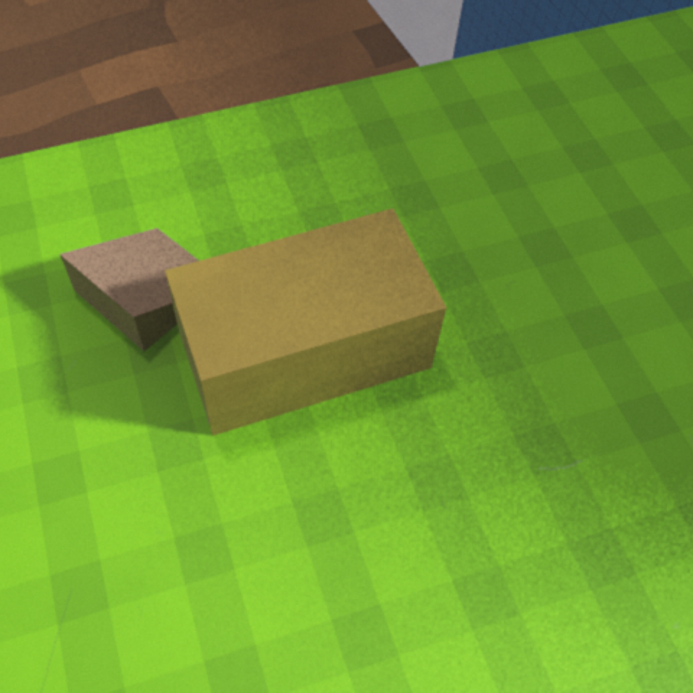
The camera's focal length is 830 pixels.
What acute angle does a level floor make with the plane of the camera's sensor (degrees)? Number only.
32
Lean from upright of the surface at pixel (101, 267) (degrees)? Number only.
62
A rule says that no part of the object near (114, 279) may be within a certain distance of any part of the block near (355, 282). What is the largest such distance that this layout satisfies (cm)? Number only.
0.5
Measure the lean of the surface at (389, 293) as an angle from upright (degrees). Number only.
90
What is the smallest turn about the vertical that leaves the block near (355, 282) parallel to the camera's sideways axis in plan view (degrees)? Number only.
21
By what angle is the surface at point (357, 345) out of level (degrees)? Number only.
90
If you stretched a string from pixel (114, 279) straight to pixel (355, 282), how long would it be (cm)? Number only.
11.8
